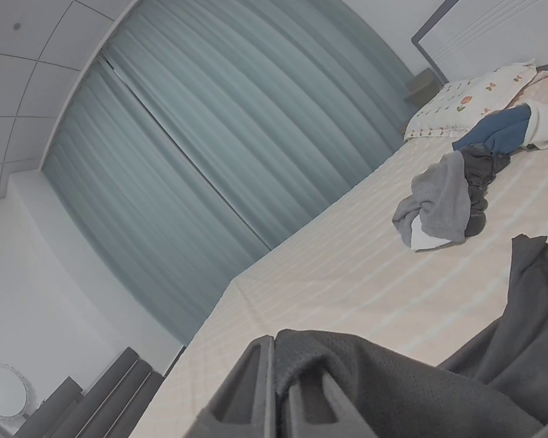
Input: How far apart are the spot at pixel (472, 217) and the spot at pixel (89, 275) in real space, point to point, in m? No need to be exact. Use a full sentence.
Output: The direct distance between the spot at pixel (472, 217) and the spot at pixel (89, 275) works out to 2.88 metres.
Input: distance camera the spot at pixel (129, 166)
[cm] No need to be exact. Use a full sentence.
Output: In camera coordinates, the spot at pixel (129, 166) has a depth of 180 centimetres.
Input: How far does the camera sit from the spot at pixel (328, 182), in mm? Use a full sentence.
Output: The z-distance from the camera to the spot at pixel (328, 182) is 1607 millimetres.
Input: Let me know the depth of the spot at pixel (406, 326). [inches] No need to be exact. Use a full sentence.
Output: The estimated depth of the spot at pixel (406, 326) from the camera is 12 inches.
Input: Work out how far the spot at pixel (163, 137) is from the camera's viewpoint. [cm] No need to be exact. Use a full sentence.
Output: In camera coordinates, the spot at pixel (163, 137) has a depth of 168 centimetres.
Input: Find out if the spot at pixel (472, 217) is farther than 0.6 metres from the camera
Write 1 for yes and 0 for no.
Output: 0
